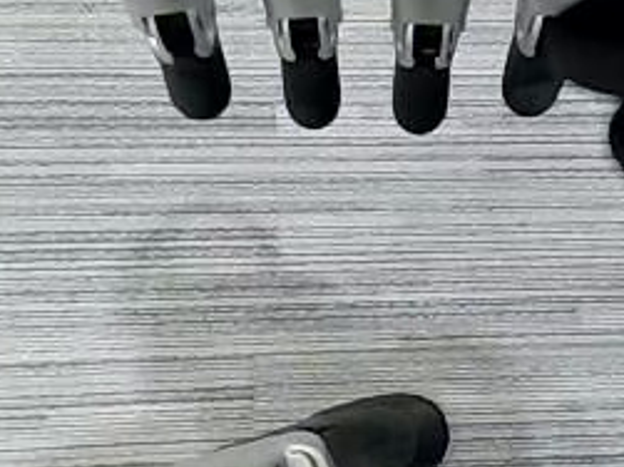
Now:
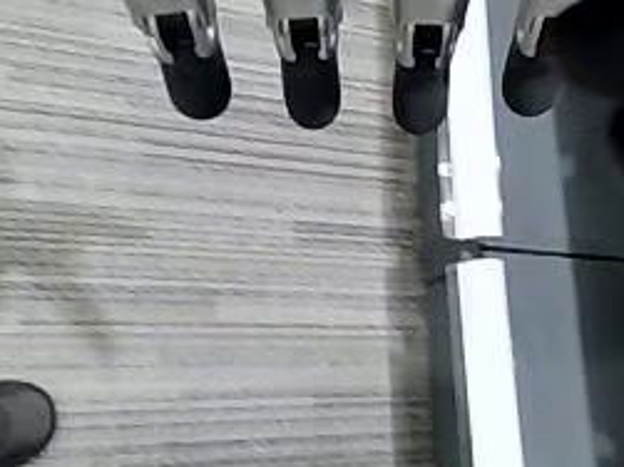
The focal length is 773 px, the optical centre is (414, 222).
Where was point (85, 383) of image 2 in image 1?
[468, 395]
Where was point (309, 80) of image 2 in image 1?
on the gripper
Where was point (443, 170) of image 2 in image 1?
out of view
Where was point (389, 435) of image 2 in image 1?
out of view
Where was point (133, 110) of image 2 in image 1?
[473, 130]
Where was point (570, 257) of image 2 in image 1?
out of view
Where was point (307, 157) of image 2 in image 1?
out of view
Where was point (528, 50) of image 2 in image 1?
on the gripper
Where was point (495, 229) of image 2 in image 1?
out of view
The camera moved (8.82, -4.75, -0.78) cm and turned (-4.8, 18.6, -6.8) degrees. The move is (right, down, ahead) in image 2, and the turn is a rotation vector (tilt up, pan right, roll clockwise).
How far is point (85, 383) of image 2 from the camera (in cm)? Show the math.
In image 1: (468, 395)
Lens distortion: small
Corrected for the turn = (468, 395) rotated by (4.8, -18.6, 6.8) degrees = (196, 323)
Parallax in x = 196 − 85 = 111 px
Pixels from centre = 196 − 414 = -218 px
Depth = (focal length × move right − pixels from centre × move ahead) ÷ parallax = (773 × 8.82 − (-218) × (-0.78)) ÷ 111 = (6817.86 − 170.04) ÷ 111 = 6647.82 ÷ 111 = 59.9 cm
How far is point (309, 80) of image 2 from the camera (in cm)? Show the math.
In image 1: it moves with the camera, so can't triangulate
Depth by eye ≈ 18.7 cm
